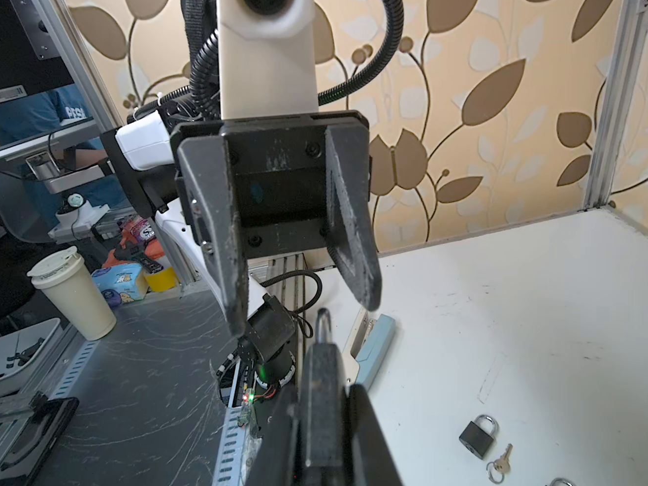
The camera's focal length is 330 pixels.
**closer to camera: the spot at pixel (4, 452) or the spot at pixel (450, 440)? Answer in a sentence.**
Between the spot at pixel (4, 452) and the spot at pixel (450, 440), the one closer to the camera is the spot at pixel (450, 440).

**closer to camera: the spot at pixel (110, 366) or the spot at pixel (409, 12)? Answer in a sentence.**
Between the spot at pixel (110, 366) and the spot at pixel (409, 12), the one closer to the camera is the spot at pixel (409, 12).

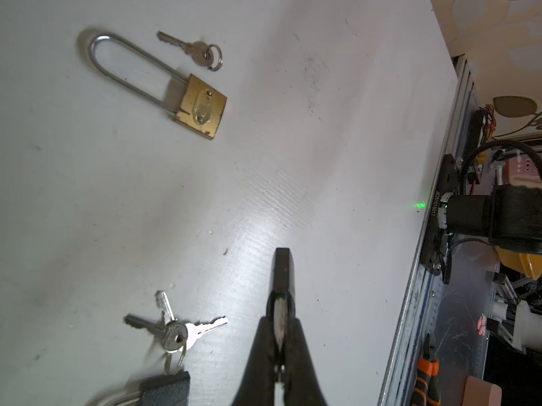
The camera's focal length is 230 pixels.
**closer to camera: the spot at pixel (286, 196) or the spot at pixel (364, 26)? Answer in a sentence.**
Between the spot at pixel (286, 196) and the spot at pixel (364, 26), the one closer to the camera is the spot at pixel (286, 196).

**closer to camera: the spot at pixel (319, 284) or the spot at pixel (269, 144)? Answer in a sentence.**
Between the spot at pixel (319, 284) and the spot at pixel (269, 144), the one closer to the camera is the spot at pixel (269, 144).

